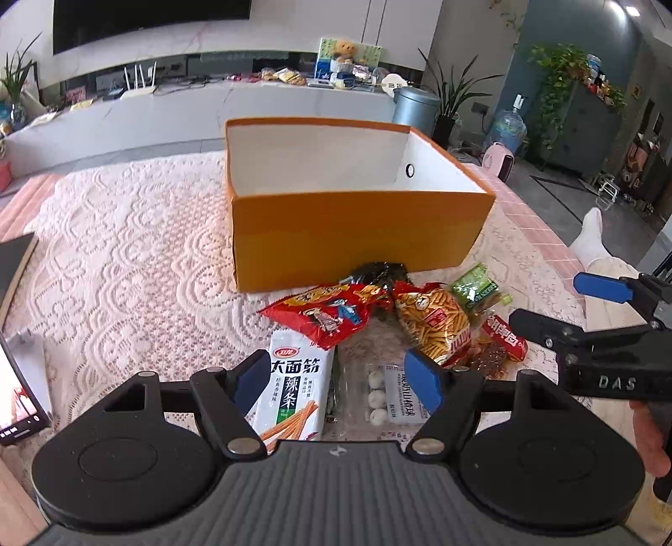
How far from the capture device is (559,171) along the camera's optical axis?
2.464 metres

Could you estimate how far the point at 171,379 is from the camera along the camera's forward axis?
23.8 cm

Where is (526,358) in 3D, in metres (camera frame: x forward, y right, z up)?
(0.317, 0.225, -0.091)

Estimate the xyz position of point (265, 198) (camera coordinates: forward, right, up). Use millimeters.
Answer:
(240, -58, 67)

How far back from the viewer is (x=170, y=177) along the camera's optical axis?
0.453 metres

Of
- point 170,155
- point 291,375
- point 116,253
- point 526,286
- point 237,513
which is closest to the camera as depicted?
point 237,513

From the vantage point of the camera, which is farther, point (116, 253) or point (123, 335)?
point (116, 253)

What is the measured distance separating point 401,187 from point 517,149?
2307 mm

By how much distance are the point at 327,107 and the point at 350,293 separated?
1625mm

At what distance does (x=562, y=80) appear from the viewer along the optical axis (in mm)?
1679

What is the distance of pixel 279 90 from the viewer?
141.4 cm

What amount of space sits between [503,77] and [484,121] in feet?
1.446

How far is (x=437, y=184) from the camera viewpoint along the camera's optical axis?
0.428 m

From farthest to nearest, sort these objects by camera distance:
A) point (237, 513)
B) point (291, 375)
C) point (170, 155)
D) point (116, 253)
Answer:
point (170, 155), point (116, 253), point (291, 375), point (237, 513)

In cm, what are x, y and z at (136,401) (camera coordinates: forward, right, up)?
(7.3, -5.9, -3.5)

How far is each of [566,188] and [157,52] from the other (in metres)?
3.270

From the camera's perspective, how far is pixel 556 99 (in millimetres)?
1826

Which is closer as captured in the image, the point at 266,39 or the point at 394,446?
the point at 394,446

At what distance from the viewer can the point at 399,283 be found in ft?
0.908

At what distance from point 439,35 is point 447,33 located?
66 mm

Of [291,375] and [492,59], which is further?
[492,59]

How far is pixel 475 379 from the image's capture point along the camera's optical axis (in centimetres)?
8.8

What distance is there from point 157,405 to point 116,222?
411mm
